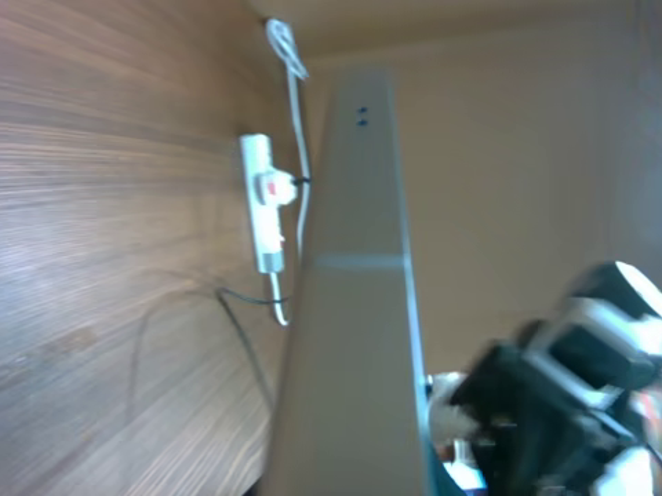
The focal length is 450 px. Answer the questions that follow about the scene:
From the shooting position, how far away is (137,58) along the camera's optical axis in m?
0.420

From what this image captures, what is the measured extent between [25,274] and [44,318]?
32 mm

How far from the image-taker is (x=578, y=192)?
94.8 cm

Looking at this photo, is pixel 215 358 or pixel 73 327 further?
pixel 215 358

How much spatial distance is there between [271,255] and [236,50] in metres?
0.299

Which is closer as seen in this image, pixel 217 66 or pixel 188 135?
pixel 188 135

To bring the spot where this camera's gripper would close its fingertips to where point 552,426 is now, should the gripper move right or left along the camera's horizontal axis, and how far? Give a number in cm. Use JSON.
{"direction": "right", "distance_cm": 12.0}

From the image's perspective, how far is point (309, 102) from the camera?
3.283ft

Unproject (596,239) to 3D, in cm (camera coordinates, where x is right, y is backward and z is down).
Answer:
(59.6, -95.9, -2.0)

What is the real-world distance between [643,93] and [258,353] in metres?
0.932

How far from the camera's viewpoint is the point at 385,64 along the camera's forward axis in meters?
0.974

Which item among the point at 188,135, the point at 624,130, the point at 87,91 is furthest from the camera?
the point at 624,130

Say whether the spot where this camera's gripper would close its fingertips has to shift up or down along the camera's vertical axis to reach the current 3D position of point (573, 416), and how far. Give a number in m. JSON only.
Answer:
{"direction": "down", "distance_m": 0.065}

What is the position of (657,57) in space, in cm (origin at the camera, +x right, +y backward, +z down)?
(67.7, -87.4, -39.7)

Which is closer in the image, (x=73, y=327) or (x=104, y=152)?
(x=73, y=327)

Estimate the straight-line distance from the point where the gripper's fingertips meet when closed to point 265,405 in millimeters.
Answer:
594

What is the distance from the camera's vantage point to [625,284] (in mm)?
302

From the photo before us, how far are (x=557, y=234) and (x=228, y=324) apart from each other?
30.33 inches

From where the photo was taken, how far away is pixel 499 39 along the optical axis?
3.032ft

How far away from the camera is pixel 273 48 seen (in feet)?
2.708

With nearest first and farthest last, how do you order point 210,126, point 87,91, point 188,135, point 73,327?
point 73,327, point 87,91, point 188,135, point 210,126

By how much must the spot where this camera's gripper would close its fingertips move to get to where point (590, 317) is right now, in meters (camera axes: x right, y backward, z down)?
(0.141, -0.147, 0.005)

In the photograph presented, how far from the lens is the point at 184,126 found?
0.491 meters

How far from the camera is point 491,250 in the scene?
3.283 ft

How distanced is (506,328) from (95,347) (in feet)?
2.987

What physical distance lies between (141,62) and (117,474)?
35.4 cm

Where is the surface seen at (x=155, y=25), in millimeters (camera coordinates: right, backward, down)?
(-174, -454, -221)
